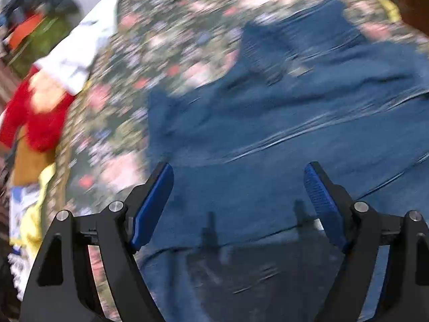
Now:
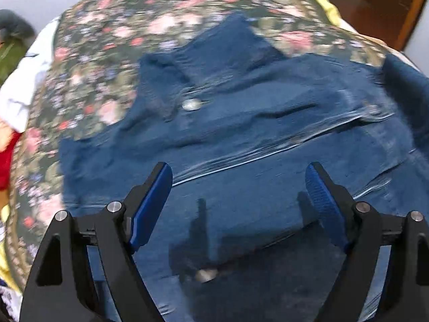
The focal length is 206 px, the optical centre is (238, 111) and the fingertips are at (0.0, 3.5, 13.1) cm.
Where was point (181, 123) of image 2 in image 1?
[287, 86]
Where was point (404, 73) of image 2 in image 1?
out of view
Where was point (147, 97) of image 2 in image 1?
[251, 60]
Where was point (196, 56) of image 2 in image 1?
[300, 28]
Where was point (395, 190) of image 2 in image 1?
out of view
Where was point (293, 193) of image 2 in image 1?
[387, 147]
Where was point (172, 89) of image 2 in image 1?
[276, 56]
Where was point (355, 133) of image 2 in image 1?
out of view
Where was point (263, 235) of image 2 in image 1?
[366, 183]
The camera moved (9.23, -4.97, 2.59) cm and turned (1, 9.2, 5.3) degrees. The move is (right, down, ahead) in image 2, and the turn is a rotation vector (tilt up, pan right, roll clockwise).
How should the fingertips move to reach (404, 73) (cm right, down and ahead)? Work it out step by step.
Same point in image 1: out of view, so can't triangulate
Depth ~ 18.4 cm
Right of the camera ~ 19.9 cm
Down from the camera ~ -4.5 cm
From the fingertips = (right, down, depth) - fingertips = (19.9, -4.5, 18.4) - (0.0, 3.5, 13.1) = (19.9, -8.0, 5.3) cm
If I closed now, would that point be between the fingertips? no
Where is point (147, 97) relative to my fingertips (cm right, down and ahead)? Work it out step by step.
Same point in image 1: (251, 60)
Lens distortion: too large to triangulate
Depth ~ 26.7 cm
Right of the camera ~ -12.8 cm
Down from the camera ~ -1.9 cm
From the fingertips = (right, down, depth) - fingertips = (-12.8, -1.9, 26.7) - (0.0, 3.5, 13.1) = (-12.8, -5.4, 13.6) cm
If I closed now, would that point be between the fingertips? no
